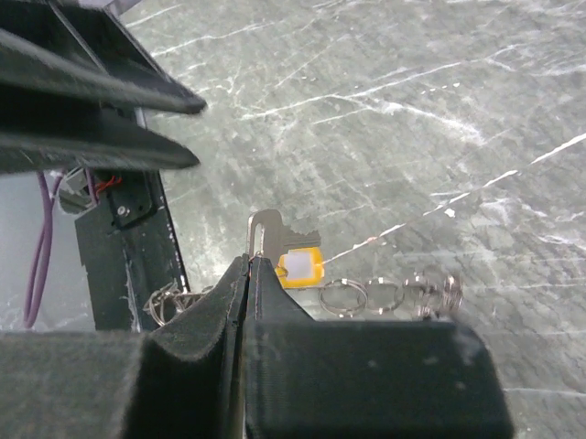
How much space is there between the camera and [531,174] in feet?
1.10

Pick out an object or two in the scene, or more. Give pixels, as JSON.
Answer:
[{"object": "silver key", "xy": [265, 226]}]

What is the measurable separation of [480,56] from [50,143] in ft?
1.25

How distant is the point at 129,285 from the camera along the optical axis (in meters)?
0.42

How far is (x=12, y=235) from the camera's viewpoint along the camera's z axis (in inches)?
20.23

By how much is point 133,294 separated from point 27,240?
0.673 feet

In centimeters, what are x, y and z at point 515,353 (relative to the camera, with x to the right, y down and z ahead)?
(16.2, 9.8, 30.0)

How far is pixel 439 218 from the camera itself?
34.8 centimetres

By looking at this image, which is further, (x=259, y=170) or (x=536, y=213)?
(x=259, y=170)

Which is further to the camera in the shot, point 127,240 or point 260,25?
point 260,25

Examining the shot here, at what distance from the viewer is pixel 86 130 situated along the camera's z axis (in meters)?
0.16

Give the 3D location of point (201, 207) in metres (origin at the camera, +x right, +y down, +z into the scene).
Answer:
(-0.101, -0.014, 0.431)

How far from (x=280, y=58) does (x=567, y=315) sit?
373 millimetres

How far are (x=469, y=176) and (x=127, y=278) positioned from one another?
1.171 ft

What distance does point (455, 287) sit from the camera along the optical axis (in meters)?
0.33

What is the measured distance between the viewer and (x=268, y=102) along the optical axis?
1.469ft

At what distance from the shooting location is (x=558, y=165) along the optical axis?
0.33 meters
